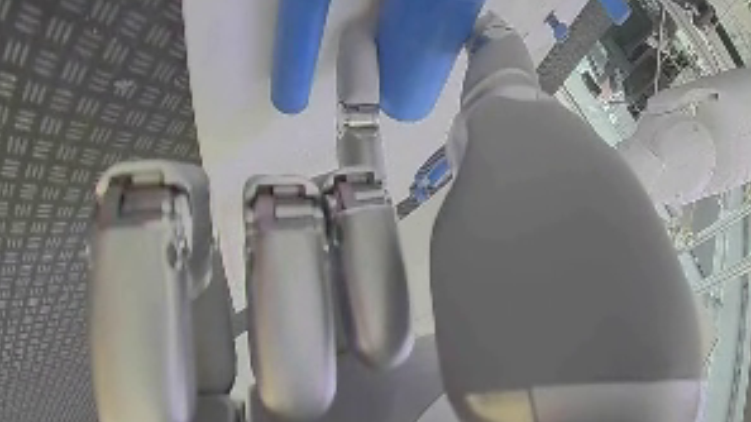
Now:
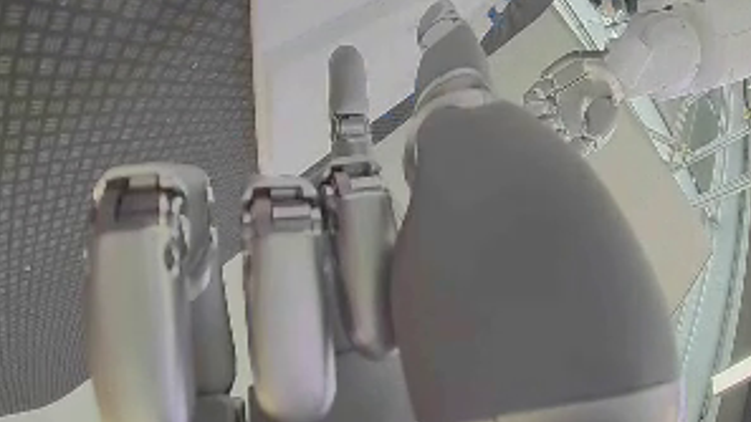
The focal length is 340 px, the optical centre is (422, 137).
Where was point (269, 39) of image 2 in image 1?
[225, 175]
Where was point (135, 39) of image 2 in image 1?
[54, 180]
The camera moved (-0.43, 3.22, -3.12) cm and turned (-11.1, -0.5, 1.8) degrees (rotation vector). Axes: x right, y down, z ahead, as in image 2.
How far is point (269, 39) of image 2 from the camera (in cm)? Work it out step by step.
In image 1: (225, 175)
Lens distortion: too large to triangulate
Depth by eye ≈ 16.9 cm
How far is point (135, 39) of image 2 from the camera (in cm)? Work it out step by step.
In image 1: (54, 180)
Lens distortion: too large to triangulate
Depth by eye ≈ 10.4 cm
